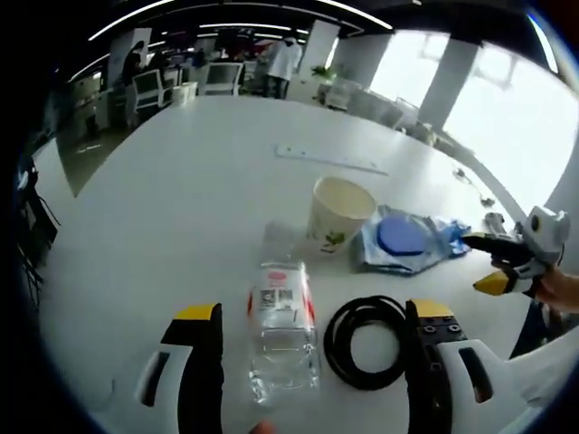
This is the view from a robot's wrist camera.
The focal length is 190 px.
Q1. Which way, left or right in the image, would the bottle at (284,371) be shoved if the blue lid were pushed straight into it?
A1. left

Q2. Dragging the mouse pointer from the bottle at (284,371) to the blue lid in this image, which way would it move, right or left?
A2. right

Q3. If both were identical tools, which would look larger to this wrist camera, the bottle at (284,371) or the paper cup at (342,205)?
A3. the bottle

